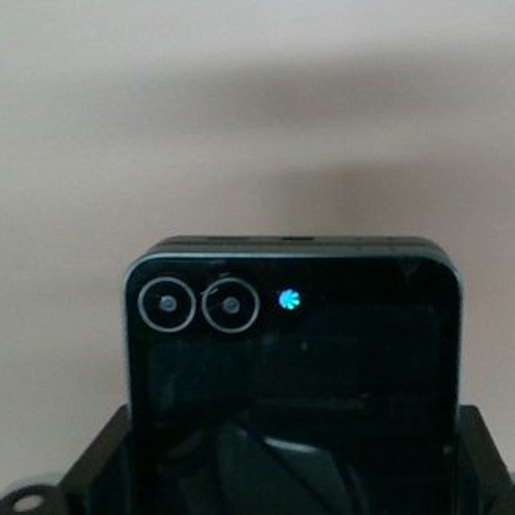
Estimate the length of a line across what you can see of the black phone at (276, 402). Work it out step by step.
Physical size ≈ 7.2 cm
Edge pixels: (130, 402), (457, 402)
Apparent size = 457 − 130 = 327 px
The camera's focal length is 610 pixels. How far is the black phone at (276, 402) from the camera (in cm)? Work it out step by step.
Depth = focal length × physical size / apparent size = 610 × 7.2 / 327 = 13.4 cm
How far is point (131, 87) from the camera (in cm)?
27.0
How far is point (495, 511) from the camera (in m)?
0.107
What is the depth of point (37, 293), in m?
0.301
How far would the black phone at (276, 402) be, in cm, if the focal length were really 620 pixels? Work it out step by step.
Depth = focal length × physical size / apparent size = 620 × 7.2 / 327 = 13.7 cm
